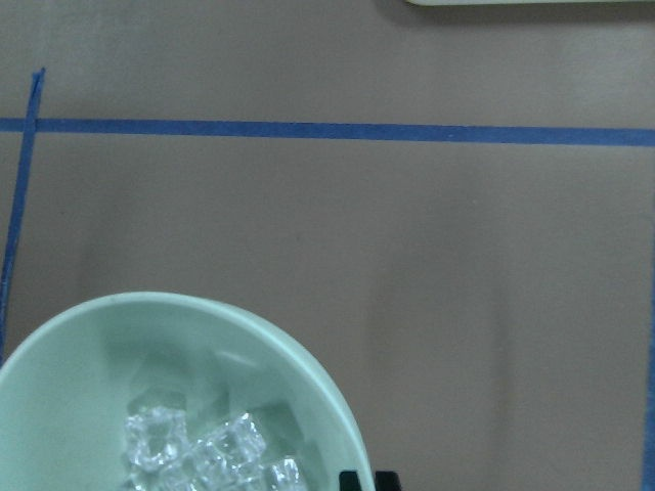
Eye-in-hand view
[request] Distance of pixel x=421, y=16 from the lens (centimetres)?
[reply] roughly 30.7 cm
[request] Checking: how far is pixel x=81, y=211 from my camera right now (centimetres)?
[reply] roughly 34.5 cm
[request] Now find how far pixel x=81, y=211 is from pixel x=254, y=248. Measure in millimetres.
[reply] roughly 136 mm
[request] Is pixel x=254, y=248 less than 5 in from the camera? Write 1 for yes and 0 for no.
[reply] 0
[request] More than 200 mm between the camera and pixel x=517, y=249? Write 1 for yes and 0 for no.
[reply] 1
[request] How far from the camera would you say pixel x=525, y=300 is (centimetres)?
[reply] roughly 28.4 cm
